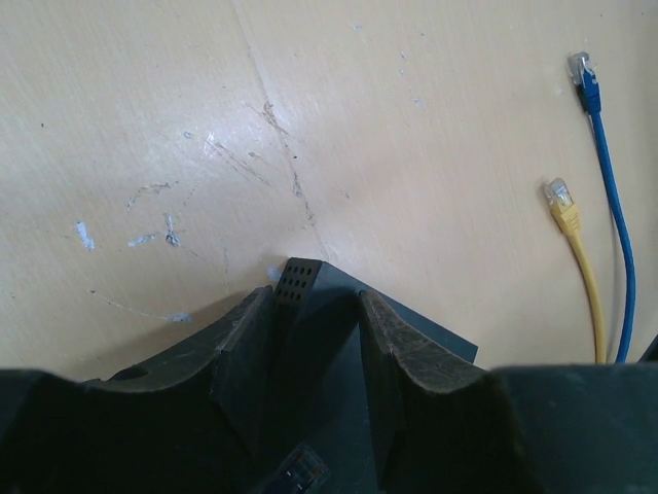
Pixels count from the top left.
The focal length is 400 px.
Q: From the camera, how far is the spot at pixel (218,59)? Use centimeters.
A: around 14.2 cm
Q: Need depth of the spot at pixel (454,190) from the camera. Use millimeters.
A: around 213 mm
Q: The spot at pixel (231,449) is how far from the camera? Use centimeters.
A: around 8.7 cm
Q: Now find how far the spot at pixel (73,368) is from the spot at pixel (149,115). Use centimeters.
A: around 8.3 cm
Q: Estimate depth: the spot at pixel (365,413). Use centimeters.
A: around 15.5 cm
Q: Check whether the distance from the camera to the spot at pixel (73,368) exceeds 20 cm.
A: no
